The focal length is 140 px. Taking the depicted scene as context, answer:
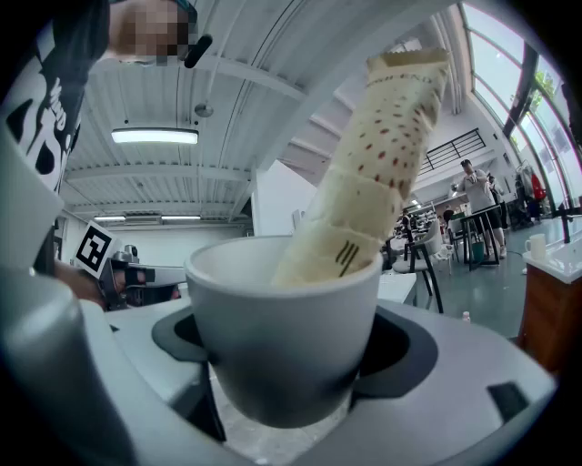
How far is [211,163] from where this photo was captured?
225.6cm

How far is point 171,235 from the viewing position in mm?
3915

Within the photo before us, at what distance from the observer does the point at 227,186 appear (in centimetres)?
316.7

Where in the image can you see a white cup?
(282,337)

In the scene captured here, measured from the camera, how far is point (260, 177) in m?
2.347

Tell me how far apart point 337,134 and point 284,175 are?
4.269 metres

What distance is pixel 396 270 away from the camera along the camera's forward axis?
1027 mm

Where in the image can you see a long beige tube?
(383, 154)

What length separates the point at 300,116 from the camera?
139.1cm

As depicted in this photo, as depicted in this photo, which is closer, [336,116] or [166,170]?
[166,170]

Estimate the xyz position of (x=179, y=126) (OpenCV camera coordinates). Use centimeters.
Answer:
(-151.8, -141.9, 130.8)

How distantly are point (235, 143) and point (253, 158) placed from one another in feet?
1.601

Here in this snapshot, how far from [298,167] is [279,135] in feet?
19.195

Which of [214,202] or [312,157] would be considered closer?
[214,202]

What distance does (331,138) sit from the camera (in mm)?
5978

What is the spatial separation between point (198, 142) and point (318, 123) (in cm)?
541.4

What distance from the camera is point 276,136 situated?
1.719 metres

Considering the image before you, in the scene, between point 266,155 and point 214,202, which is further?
point 214,202

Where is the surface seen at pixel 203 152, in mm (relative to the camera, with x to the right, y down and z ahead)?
(-1489, -1333, 1942)
